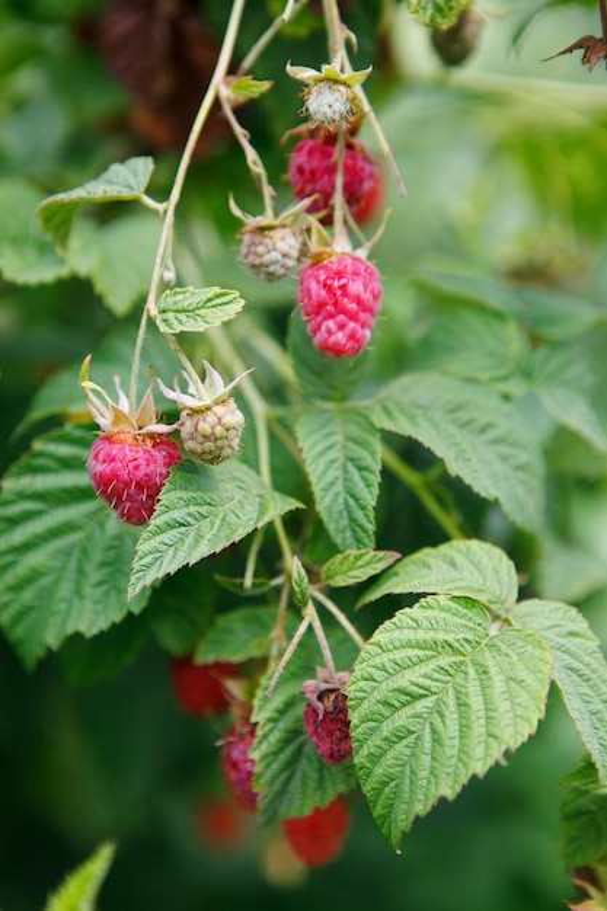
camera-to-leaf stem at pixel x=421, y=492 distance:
41.3 cm
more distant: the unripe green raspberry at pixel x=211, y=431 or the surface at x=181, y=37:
The surface at x=181, y=37
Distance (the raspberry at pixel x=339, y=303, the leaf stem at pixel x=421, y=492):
8.3 cm
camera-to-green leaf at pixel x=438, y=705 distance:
32.9 cm
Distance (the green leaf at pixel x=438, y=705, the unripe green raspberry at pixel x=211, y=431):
7.2 cm
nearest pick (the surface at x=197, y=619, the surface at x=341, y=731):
The surface at x=341, y=731
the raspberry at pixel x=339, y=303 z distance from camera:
34.5 cm
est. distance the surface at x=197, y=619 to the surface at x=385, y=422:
6.8 cm
